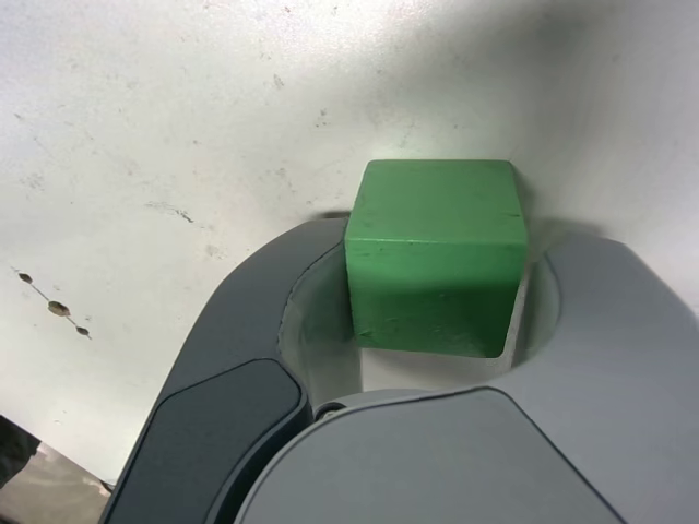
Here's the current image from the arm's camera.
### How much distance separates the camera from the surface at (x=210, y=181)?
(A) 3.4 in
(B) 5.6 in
(B)

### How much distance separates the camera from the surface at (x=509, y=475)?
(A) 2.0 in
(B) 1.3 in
(A)

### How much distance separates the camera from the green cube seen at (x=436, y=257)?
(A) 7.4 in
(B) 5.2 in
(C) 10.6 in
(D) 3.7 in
(D)

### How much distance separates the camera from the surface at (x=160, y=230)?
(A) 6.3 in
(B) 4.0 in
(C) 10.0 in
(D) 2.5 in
(A)

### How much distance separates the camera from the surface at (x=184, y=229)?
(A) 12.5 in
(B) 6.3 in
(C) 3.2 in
(B)

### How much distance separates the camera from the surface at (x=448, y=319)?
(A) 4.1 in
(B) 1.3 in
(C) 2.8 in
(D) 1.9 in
(A)

